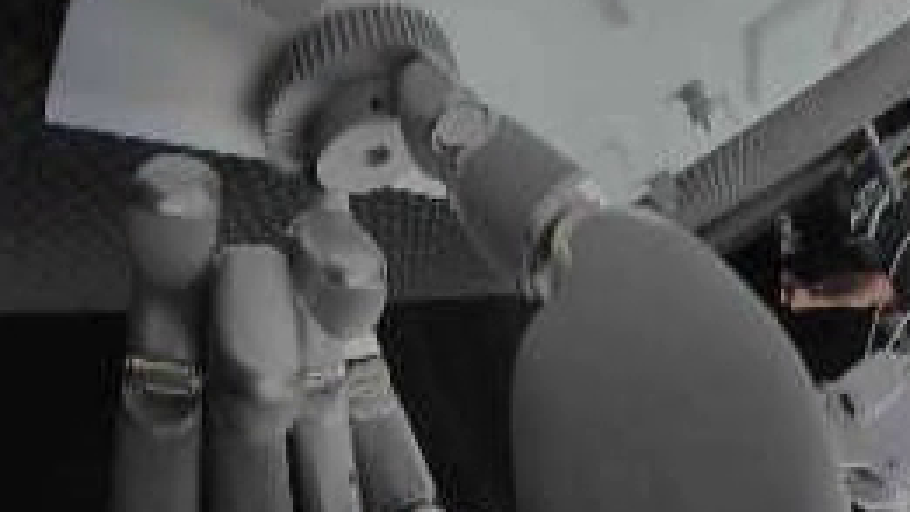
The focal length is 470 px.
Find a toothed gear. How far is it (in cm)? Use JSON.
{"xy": [364, 43], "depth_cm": 11.7}
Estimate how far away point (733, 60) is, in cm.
21.3
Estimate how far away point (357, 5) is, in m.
0.12
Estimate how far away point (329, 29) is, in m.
0.12
